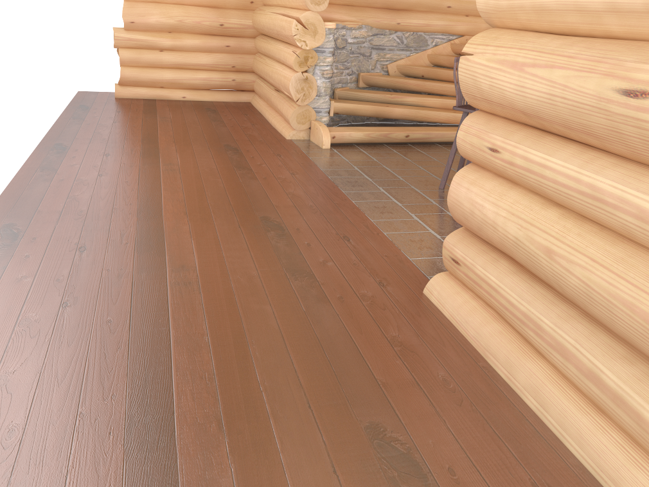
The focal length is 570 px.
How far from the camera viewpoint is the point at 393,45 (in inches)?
350

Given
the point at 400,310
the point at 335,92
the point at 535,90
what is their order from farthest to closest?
the point at 335,92
the point at 400,310
the point at 535,90

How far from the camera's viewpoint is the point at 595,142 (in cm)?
241

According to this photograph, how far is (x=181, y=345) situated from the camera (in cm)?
294

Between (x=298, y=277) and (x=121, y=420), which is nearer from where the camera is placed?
(x=121, y=420)

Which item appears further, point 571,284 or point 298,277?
point 298,277

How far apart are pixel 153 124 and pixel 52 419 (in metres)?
6.19

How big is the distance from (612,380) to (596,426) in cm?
22

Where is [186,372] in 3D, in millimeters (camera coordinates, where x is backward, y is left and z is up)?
(-2734, 661, -621)

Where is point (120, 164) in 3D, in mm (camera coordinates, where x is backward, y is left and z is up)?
(-5981, 2140, 826)

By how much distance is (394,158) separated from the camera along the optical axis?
7115 millimetres

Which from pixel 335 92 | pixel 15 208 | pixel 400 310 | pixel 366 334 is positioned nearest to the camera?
pixel 366 334

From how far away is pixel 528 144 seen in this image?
279 cm

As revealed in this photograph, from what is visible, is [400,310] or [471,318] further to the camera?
[400,310]

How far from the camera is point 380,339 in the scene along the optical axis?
3136mm

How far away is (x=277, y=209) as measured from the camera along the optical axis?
5.03 m

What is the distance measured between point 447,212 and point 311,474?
138 inches

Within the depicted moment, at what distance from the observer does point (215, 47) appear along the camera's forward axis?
987 cm

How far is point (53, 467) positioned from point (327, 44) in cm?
634

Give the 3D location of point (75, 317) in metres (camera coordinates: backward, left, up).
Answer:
(-3.13, 1.37, -0.40)

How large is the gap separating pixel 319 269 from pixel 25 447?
84.2 inches

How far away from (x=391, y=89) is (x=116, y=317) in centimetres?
705

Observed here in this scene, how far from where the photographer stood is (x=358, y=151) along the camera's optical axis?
734 cm
